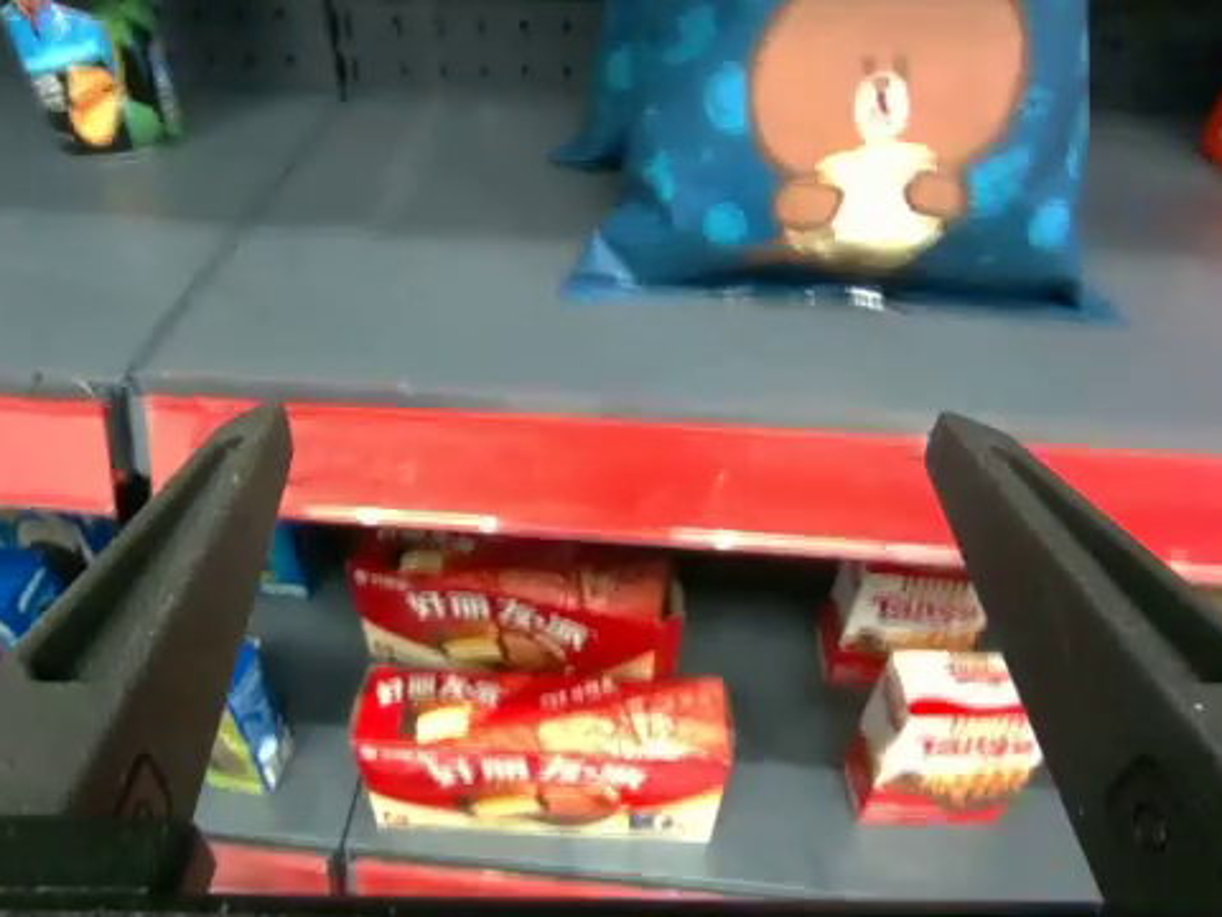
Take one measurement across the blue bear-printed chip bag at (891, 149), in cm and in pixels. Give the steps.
Physical span ≈ 15.3 cm
Edge pixels: (629, 142), (1082, 155)
Span in the image = √((1082 - 629)² + (155 - 142)²) = 453 px
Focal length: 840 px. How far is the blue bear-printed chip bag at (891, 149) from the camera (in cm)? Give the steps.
Depth = focal length · physical span / span in the image = 840 · 15.3 / 453 = 28.4 cm
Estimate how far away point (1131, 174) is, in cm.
40.7
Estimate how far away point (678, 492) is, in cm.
27.7
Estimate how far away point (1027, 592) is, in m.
0.099
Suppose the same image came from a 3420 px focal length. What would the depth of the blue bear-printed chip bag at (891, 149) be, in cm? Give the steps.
Depth = focal length · physical span / span in the image = 3420 · 15.3 / 453 = 115.5 cm
